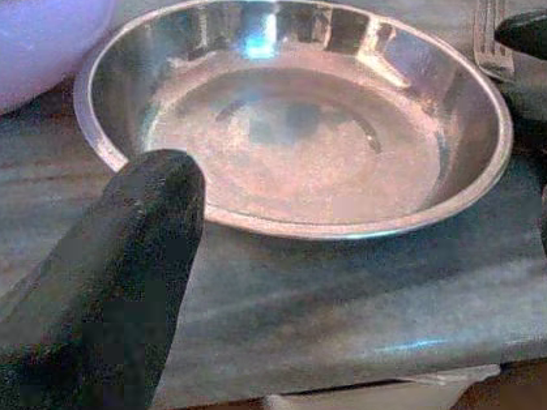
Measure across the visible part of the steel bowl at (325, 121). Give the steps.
Physical size ~ 15.5 cm
Edges: (74, 93), (511, 142)
Apparent size = sqrt((511 - 74)**2 + (142 - 93)**2) = 440 px
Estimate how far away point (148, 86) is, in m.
0.210
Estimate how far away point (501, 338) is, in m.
0.164
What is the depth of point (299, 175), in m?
0.204
